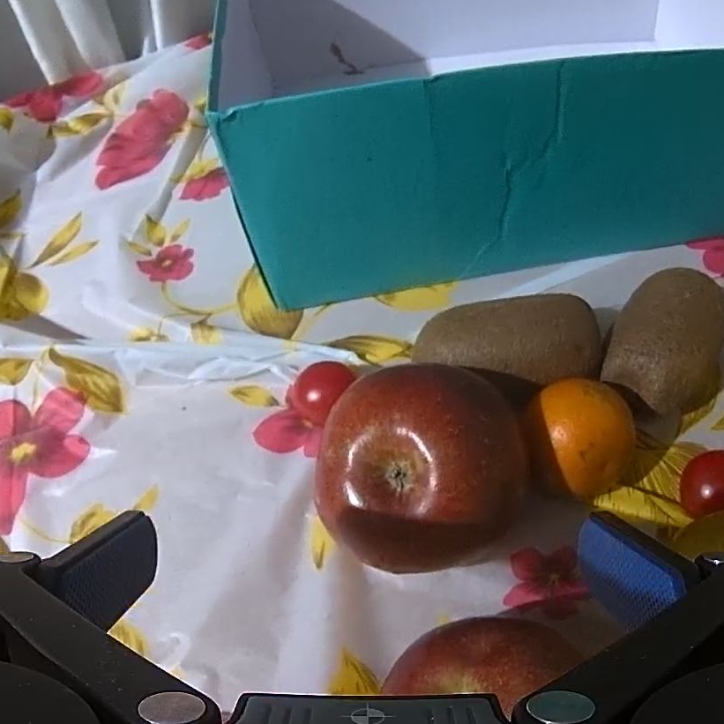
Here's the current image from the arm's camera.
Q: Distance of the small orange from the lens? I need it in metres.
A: The camera is 0.207 meters from the small orange.
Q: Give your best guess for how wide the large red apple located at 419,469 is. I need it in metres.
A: Looks like 0.064 meters.
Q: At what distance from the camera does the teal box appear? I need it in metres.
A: I'd estimate 0.216 meters.
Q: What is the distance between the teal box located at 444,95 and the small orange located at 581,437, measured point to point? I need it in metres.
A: Roughly 0.125 meters.
